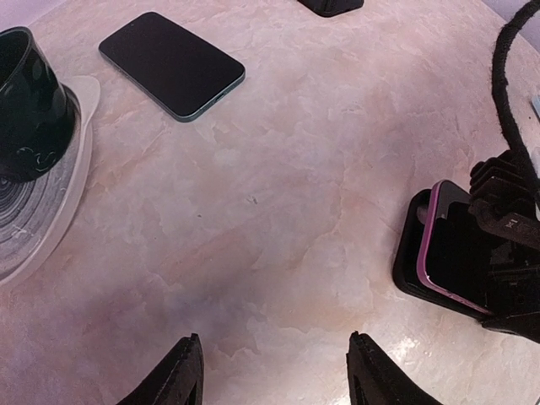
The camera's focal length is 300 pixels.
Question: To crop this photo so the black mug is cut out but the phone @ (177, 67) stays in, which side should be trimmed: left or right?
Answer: Left

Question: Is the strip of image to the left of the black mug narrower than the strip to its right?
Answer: Yes

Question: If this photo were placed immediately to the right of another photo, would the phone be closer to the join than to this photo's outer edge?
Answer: Yes

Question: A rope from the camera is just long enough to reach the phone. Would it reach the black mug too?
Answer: Yes

